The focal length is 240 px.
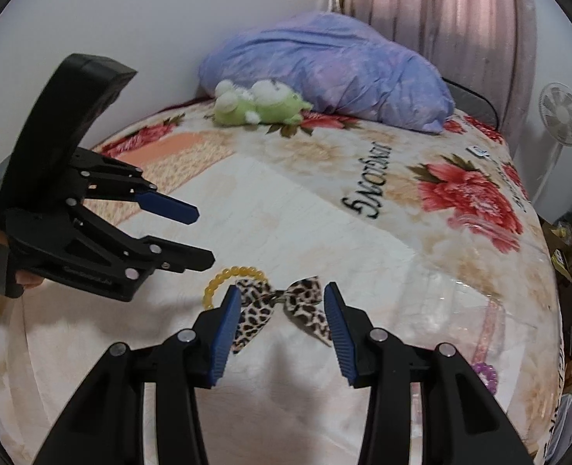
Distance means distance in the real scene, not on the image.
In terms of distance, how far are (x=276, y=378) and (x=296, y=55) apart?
2.450 ft

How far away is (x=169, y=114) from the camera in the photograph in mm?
640

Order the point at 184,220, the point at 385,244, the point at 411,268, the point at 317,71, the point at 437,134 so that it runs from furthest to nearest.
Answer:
1. the point at 437,134
2. the point at 317,71
3. the point at 385,244
4. the point at 411,268
5. the point at 184,220

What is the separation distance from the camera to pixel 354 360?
0.228 ft

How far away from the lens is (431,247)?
10.54 inches

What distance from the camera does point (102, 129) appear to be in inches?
20.02

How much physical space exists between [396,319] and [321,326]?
0.258ft

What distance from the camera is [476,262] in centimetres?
24.6

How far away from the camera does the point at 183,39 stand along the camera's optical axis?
53.7 cm

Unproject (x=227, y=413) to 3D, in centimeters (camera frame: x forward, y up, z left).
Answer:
(14.8, -14.7, 4.7)

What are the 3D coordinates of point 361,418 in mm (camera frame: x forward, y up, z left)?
(144, -153, -62)

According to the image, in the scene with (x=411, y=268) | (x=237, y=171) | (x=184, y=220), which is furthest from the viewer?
(x=237, y=171)

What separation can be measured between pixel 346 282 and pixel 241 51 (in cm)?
70.0

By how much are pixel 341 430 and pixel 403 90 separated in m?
0.746

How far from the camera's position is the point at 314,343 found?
19.8cm

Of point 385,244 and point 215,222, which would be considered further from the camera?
point 215,222

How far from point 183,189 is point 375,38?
2.935ft

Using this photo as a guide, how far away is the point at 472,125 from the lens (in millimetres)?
818

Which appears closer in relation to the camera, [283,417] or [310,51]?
[283,417]

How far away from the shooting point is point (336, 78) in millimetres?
539

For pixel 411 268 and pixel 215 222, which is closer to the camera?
pixel 411 268

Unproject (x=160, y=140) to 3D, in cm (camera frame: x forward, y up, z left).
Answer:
(44.4, 20.4, 27.6)

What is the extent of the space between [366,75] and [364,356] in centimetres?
69.5
